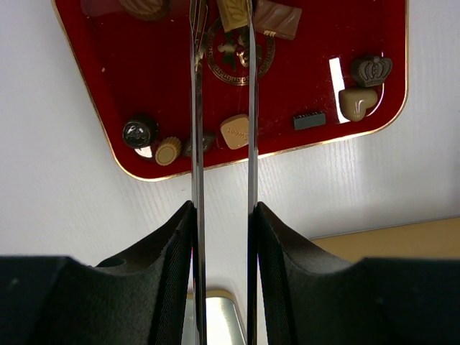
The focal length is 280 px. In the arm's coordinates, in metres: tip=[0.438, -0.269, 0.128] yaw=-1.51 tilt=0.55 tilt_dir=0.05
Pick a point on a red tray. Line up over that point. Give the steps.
Red tray: at (133, 60)
Spot straight below the gripper: (224, 160)
Offset right in the picture: about -0.072 m
Offset up in the picture: about 0.079 m
Picture right, in the arm's axes = (cos(yaw), sin(yaw)) = (cos(-1.51), sin(-1.51)) = (0.061, -0.998)
Picture up, in the arm's axes = (-sin(yaw), cos(yaw)) = (0.998, 0.061)
Move = offset right * picture right + offset up * picture up = -0.072 * (0.061, -0.998) + 0.079 * (0.998, 0.061) = (0.074, 0.077) m
New position = tip + move = (0.438, -0.269) + (0.074, 0.077) = (0.512, -0.192) m
Distance to move = sqrt(0.074^2 + 0.077^2) = 0.107 m
Already lined up (within 0.02 m)? 0.107 >= 0.02, so no
